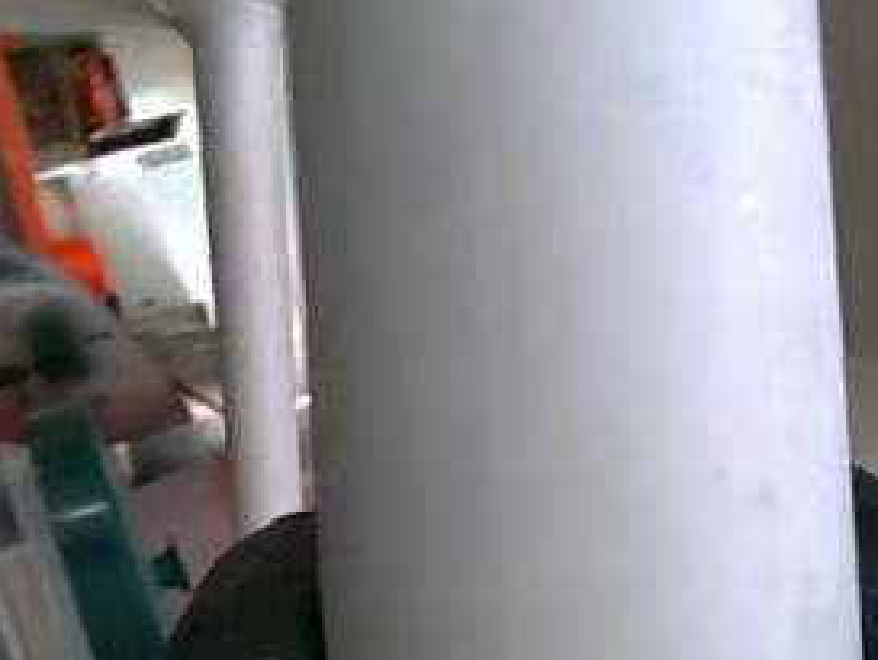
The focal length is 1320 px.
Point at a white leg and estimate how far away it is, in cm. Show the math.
Position in the image: (590, 584)
Edges: (317, 425), (841, 391)
Size in pixels = sqrt((841 - 317)**2 + (425 - 391)**2) = 525 px
Real size ~ 2.7 cm
Depth = focal length * real size / size in pixels = 1320 * 2.7 / 525 = 6.8 cm
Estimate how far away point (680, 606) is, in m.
0.062
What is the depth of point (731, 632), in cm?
6.3
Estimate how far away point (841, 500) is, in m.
0.068
